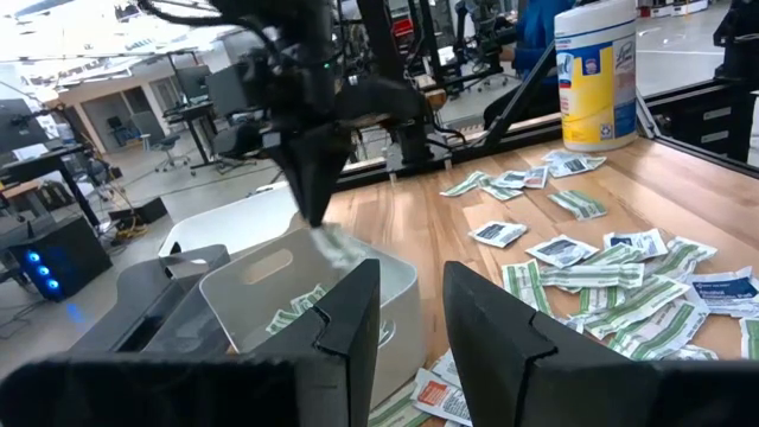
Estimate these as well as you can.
from the fingertips, is the orange label under 15 cm away
(A) Yes
(B) No
B

Along the gripper's pointing direction, would the white packet at <496, 233> lie beyond a 10 cm advance?
(A) No
(B) Yes
B

How far do I shift left or right to line up with the white packet at <496, 233>?
(A) 12 cm to the left
(B) 12 cm to the right
B

